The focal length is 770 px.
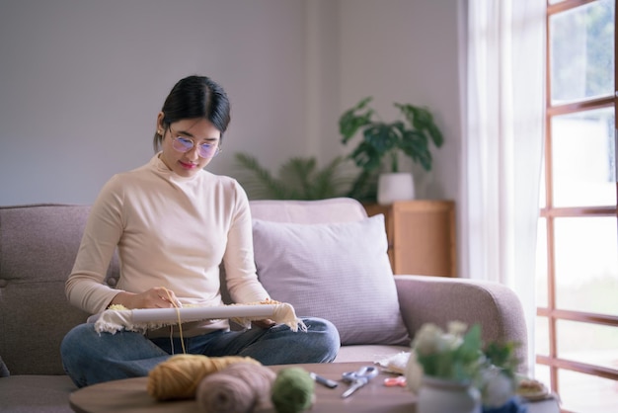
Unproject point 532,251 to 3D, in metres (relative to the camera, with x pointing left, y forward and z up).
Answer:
(-0.86, 2.96, -0.17)

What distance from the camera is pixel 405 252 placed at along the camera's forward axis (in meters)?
3.36

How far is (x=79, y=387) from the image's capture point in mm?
1745

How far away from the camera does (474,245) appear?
3262 millimetres

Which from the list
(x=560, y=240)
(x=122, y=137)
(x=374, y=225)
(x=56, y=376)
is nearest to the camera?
(x=56, y=376)

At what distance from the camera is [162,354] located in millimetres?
1730

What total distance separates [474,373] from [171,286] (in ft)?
3.63

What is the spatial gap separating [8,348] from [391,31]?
8.40 ft

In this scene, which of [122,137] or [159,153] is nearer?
[159,153]

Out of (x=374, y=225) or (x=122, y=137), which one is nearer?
(x=374, y=225)

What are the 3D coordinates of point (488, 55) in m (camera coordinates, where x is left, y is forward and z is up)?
(-0.74, 3.20, 0.62)

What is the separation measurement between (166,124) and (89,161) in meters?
1.82

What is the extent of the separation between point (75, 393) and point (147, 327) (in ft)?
1.32

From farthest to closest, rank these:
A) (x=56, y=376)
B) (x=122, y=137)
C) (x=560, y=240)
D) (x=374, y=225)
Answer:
(x=122, y=137), (x=560, y=240), (x=374, y=225), (x=56, y=376)

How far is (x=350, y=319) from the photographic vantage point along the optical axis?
2.30 meters

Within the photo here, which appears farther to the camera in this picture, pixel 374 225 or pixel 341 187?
pixel 341 187

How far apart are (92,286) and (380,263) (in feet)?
3.17

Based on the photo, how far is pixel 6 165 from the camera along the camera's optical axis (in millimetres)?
3492

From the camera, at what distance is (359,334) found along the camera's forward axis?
2328 mm

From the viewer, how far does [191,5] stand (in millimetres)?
3973

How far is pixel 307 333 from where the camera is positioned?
1762 mm

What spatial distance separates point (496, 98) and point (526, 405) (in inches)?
84.6

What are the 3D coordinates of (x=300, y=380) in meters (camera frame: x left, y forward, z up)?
(0.01, 1.13, -0.26)
